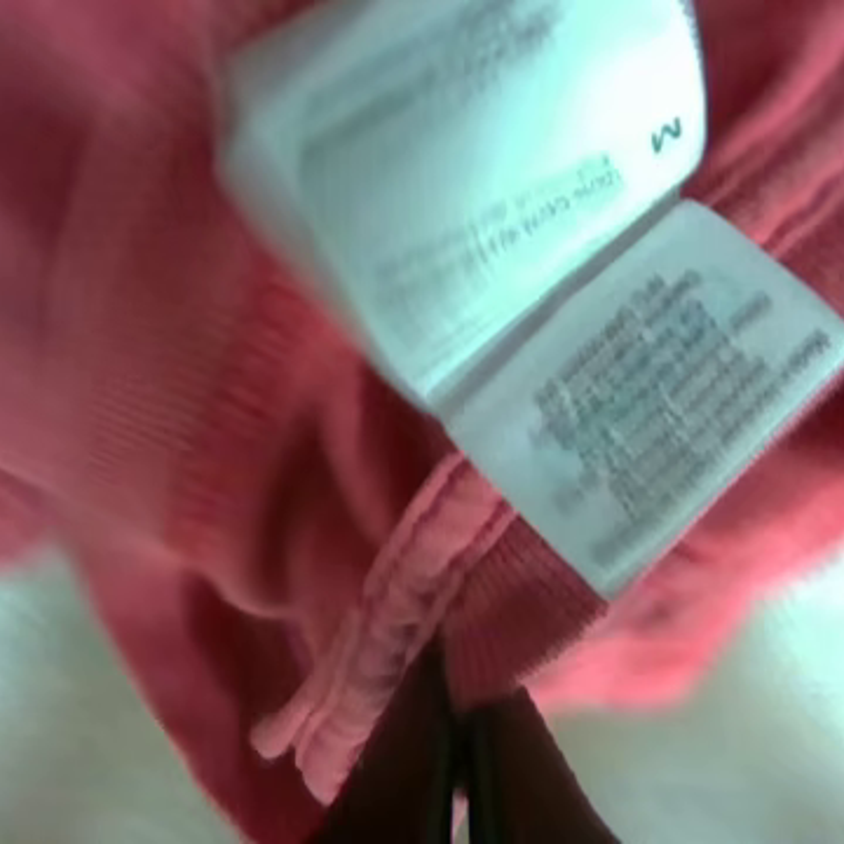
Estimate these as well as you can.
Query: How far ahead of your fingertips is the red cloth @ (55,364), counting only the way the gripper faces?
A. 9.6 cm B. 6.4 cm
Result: B
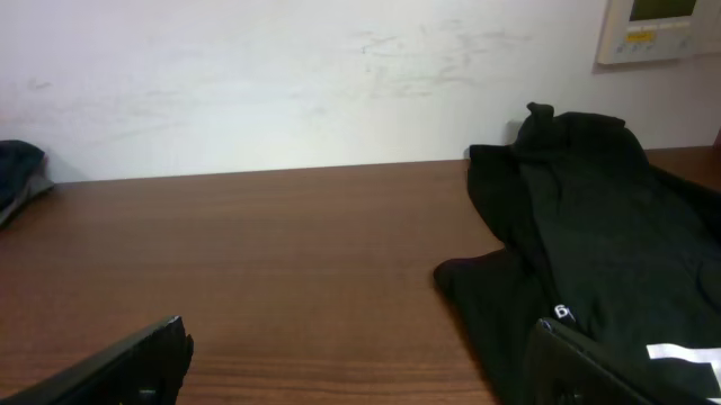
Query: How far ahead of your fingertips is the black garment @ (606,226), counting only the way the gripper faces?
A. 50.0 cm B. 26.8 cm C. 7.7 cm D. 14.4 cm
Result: B
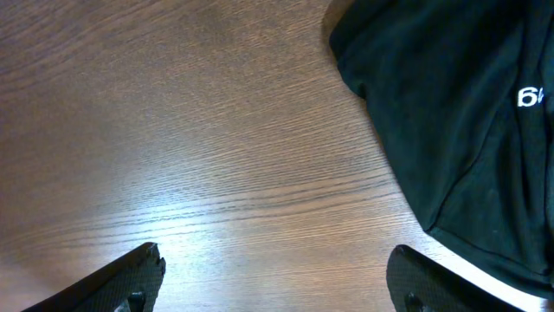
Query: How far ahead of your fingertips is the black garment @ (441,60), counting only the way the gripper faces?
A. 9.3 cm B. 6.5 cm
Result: A
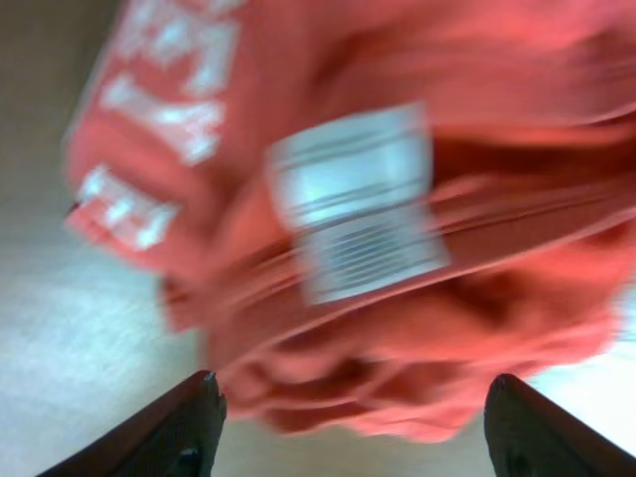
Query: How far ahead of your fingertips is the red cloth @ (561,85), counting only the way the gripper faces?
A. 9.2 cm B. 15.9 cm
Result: A
